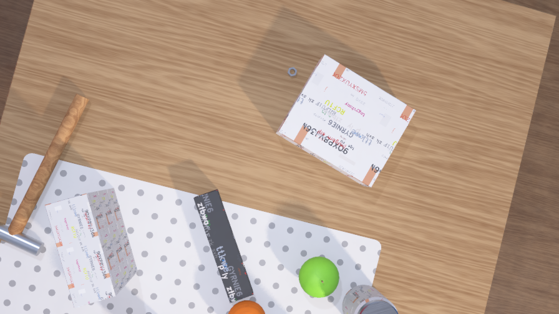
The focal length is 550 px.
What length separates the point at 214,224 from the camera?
3.309 ft

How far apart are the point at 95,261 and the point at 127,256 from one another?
0.495ft

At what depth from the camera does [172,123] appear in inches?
41.16

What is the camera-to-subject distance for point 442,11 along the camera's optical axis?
1091 mm

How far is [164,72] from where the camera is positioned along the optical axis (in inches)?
41.16

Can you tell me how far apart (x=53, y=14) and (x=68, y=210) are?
0.409 meters

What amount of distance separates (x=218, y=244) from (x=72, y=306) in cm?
29.6

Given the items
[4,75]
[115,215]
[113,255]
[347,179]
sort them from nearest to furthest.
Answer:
[113,255]
[115,215]
[347,179]
[4,75]

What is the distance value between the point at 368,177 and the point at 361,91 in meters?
0.157

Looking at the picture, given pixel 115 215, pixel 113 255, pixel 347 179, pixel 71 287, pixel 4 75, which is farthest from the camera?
pixel 4 75

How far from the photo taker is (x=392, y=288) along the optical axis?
3.530 ft

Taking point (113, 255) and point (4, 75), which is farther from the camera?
point (4, 75)

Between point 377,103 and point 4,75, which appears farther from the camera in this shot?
point 4,75

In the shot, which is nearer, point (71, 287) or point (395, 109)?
point (71, 287)

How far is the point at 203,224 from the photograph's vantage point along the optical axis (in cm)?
100.7

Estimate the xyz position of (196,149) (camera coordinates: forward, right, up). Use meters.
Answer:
(1.048, -0.157, 0.015)

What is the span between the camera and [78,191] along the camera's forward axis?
1029mm

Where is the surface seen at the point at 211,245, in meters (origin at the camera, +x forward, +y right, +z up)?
(1.008, -0.124, -0.160)

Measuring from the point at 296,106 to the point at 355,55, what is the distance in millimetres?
174

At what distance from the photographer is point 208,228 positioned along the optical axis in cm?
100.8

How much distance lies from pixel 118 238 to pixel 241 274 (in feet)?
0.743

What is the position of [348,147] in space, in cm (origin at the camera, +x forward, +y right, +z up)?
(100.8, 12.5, 1.6)

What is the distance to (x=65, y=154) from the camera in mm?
1028
